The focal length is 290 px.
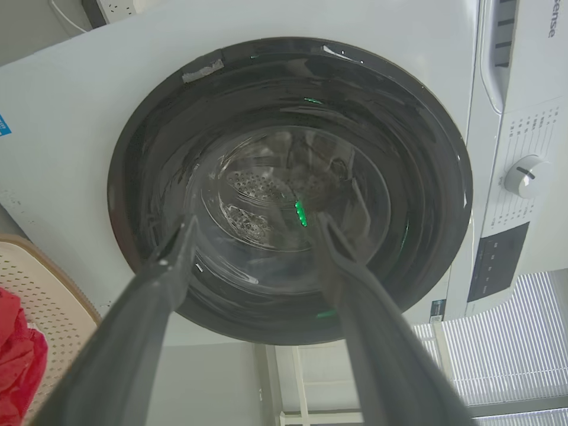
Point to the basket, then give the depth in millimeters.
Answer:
(42, 289), 428 millimeters

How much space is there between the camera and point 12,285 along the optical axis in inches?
16.48

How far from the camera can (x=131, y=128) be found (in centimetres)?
34.0

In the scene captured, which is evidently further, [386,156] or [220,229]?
[220,229]

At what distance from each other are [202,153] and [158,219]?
0.425 feet

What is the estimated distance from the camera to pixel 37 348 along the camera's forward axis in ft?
1.480

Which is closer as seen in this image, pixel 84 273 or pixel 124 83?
pixel 124 83

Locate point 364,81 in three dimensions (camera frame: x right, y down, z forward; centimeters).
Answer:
(8.6, -14.2, 31.5)

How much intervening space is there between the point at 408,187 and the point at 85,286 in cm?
61.9

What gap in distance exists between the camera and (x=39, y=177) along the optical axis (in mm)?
423

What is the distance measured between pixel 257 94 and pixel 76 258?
466 mm

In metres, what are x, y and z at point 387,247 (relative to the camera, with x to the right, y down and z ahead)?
(0.153, 0.050, 0.447)

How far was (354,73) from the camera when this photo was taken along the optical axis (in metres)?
0.310

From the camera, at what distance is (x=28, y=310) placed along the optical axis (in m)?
0.449

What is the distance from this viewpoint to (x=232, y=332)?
0.535 meters

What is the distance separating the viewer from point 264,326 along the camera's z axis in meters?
0.534

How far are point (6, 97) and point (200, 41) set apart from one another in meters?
0.294
